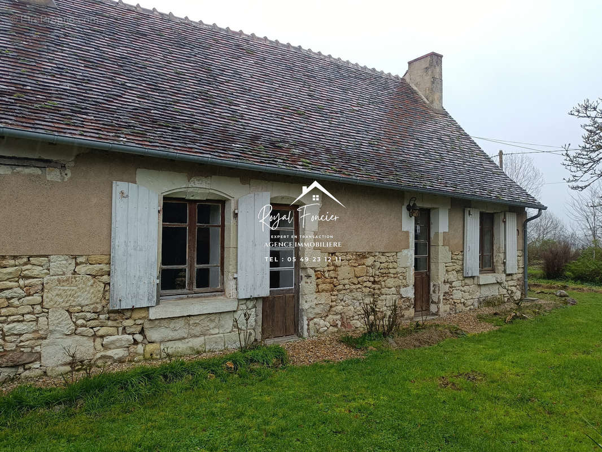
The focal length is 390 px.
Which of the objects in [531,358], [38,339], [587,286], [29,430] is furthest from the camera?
[587,286]

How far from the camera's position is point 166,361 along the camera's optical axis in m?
4.82

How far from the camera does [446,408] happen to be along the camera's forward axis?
368 centimetres

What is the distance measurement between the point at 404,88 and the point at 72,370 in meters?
9.64

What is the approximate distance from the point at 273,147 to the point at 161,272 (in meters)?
2.39

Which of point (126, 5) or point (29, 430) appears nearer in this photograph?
point (29, 430)

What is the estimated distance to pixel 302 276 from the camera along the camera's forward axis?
607cm

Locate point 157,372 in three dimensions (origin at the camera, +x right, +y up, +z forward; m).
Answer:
(-1.52, -1.55, 4.10)

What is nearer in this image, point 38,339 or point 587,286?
point 38,339

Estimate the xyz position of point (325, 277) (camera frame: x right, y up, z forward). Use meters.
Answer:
(0.40, -0.83, 6.23)

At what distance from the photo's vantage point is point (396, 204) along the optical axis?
706cm

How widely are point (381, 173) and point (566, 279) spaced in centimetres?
1112

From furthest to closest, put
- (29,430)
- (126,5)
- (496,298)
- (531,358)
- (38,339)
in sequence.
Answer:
(496,298) → (126,5) → (531,358) → (38,339) → (29,430)

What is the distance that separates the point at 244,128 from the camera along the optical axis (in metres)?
5.89

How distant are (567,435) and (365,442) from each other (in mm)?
1726

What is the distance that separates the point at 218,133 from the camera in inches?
216

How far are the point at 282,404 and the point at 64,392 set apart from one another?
6.58ft

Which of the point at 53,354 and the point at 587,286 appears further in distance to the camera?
the point at 587,286

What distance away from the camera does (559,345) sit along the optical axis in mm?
5734

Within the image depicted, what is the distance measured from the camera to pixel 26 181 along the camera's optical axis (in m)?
4.19

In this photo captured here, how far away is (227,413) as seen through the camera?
11.4ft

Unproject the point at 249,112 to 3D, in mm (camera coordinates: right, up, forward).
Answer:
(-838, 1856, 6320)

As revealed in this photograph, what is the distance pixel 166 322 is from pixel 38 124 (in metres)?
2.67
